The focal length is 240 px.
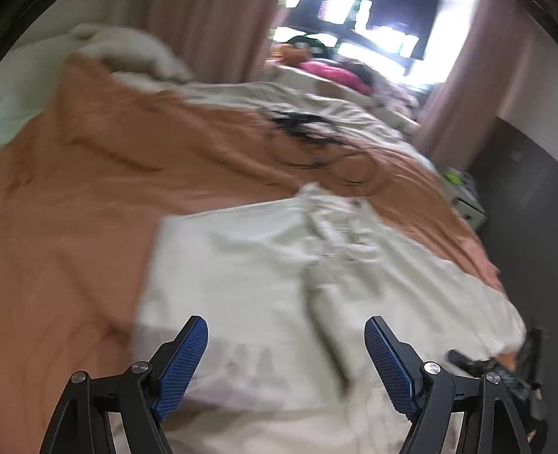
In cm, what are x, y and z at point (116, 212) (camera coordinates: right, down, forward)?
(-29.2, -3.4, 35.9)

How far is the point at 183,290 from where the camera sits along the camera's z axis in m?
0.288

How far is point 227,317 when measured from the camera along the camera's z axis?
285mm

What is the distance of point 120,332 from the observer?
22.2 cm

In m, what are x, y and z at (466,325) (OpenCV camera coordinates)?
(0.424, 0.209, 0.379)

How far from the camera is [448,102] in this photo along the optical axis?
1.113m

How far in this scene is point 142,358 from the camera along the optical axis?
205 millimetres

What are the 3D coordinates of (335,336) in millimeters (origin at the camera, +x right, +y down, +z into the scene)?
(81, 153, 305)

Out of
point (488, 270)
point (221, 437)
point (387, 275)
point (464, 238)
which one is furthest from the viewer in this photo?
point (464, 238)

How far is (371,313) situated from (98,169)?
63.4 cm

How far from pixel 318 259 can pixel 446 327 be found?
31.2 centimetres

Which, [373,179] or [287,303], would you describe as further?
[373,179]

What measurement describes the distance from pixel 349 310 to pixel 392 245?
21.9 centimetres

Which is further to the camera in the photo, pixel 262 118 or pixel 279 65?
pixel 279 65

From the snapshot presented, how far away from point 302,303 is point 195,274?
15.9 cm

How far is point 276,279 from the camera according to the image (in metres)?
0.354

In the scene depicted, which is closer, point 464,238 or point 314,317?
point 314,317

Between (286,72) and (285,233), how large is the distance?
4.001 ft

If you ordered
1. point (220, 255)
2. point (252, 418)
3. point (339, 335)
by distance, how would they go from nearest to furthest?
1. point (252, 418)
2. point (339, 335)
3. point (220, 255)

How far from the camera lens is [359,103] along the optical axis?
4.362 ft

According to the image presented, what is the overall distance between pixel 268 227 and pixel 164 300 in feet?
0.736

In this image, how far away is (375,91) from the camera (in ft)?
4.371

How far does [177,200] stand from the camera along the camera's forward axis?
425 mm
